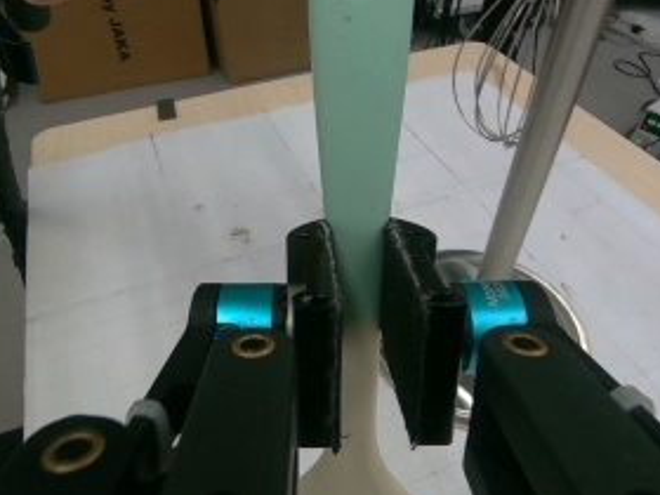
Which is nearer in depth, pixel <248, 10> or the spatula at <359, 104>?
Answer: the spatula at <359, 104>
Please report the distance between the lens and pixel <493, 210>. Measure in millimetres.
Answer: 444 mm
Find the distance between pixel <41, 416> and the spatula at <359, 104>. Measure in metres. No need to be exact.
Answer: 0.32 m
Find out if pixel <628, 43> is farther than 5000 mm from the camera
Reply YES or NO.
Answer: NO
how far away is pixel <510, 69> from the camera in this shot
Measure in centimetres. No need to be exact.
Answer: 63 cm
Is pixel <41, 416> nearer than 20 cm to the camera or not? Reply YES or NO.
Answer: NO
